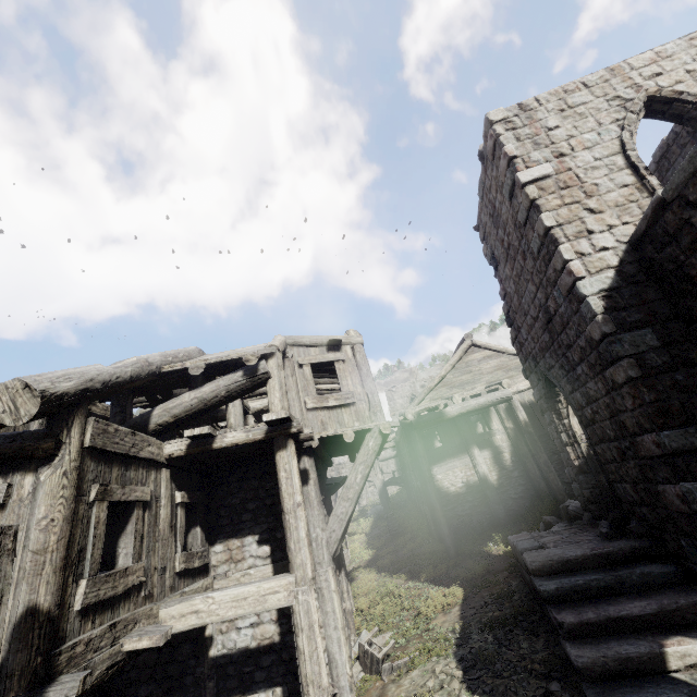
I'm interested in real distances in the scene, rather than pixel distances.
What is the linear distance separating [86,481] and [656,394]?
872cm

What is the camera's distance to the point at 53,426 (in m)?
4.60

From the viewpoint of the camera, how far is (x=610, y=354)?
6188 millimetres

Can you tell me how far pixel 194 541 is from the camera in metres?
7.60

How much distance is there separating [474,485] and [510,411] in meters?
4.02

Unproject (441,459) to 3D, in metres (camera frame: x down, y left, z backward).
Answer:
(5.21, -4.39, -16.44)

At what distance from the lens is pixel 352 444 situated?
9664mm

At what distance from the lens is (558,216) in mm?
7203

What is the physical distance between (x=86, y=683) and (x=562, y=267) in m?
9.39

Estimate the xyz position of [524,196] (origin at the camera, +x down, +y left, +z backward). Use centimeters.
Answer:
(-335, -387, -768)

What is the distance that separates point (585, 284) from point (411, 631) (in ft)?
30.0

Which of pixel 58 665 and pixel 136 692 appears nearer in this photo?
pixel 58 665

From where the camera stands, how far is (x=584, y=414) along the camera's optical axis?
26.9 feet

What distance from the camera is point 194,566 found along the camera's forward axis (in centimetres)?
704

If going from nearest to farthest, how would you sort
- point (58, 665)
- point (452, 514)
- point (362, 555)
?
point (58, 665), point (452, 514), point (362, 555)

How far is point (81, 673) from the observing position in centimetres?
377

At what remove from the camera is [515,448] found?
1609cm

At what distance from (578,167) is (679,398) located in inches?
199

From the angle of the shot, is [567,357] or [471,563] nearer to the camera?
[567,357]

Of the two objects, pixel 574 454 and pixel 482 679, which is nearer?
pixel 482 679

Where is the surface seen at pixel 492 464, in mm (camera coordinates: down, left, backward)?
(5351, -6657, -16078)

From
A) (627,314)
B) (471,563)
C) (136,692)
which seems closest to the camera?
(627,314)

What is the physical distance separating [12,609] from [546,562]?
8.39m
